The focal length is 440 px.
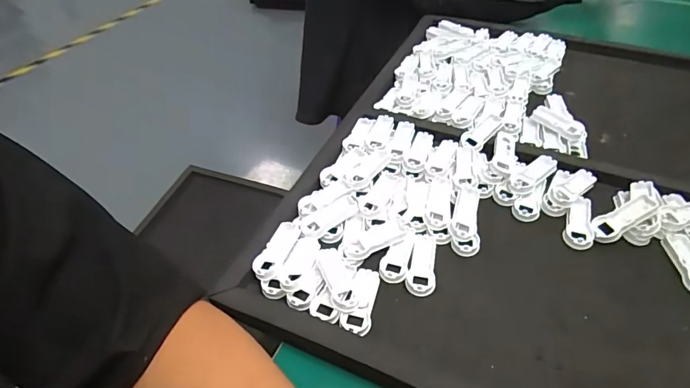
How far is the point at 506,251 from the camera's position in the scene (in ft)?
1.248

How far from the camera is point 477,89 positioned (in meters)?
0.520

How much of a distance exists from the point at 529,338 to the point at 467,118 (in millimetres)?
247

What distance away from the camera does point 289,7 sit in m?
2.154

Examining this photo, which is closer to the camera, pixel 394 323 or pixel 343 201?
pixel 394 323

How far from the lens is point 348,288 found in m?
0.344

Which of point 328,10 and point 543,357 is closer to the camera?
point 543,357

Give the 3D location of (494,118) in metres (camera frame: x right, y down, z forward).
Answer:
(0.160, -0.081, 0.468)

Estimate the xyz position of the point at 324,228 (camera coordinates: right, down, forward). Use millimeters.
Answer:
(-18, 30, 382)

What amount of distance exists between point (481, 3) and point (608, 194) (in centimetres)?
35.4

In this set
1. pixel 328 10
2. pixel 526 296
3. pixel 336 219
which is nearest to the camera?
pixel 526 296

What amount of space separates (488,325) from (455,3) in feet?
1.612

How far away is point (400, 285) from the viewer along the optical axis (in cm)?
35.6

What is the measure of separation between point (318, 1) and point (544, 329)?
32.04 inches

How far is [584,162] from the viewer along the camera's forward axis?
16.82 inches

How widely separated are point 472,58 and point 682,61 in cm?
25.4

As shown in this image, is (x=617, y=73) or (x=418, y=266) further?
(x=617, y=73)

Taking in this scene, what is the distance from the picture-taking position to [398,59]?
0.570 m

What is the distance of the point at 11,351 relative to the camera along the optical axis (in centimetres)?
22.4

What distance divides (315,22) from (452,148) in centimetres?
59.5

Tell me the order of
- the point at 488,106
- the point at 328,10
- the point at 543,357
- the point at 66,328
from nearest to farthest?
the point at 66,328, the point at 543,357, the point at 488,106, the point at 328,10

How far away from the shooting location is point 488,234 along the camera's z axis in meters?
0.393

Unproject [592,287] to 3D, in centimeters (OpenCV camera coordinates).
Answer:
(19.8, 7.5, 35.2)
